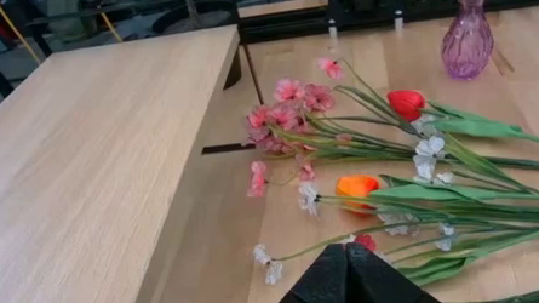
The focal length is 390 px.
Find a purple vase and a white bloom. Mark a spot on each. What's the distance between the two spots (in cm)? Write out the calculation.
Purple vase: at (466, 45), depth ~ 47.3 cm
White bloom: at (308, 189), depth ~ 37.1 cm
Difference across the image ~ 26.2 cm
Depth difference = 47.3 - 37.1 = 10.2 cm
Total distance = sqrt(difference across the image**2 + depth difference**2) = sqrt(26.2**2 + 10.2**2) = 28.1 cm
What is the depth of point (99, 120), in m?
0.276
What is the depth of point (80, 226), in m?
0.201
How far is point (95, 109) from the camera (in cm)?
28.9
